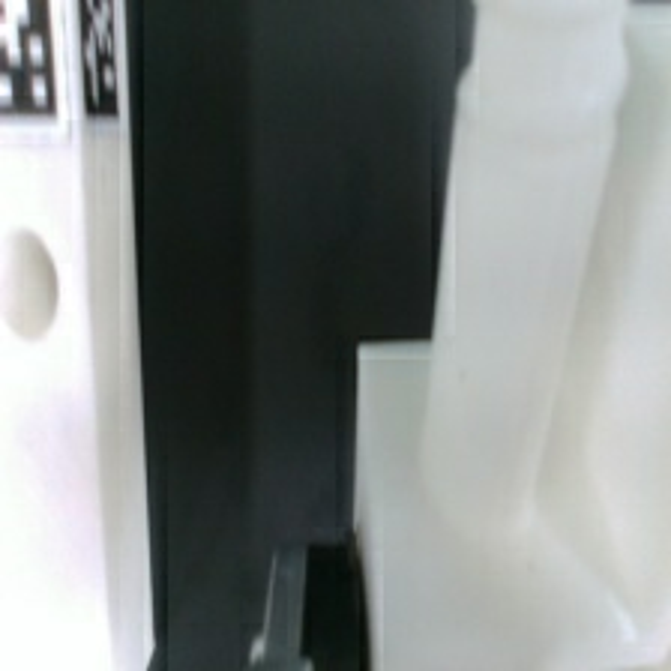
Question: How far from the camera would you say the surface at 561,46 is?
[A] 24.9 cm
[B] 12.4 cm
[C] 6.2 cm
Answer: B

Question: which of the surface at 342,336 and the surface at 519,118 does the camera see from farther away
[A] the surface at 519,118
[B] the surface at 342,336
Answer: B

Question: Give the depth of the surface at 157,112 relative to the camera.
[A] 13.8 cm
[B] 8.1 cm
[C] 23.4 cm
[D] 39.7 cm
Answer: A

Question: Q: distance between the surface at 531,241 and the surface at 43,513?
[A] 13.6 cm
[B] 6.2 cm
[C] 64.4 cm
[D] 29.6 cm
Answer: A

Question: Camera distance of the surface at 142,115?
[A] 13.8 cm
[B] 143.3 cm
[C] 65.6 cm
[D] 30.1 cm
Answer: A

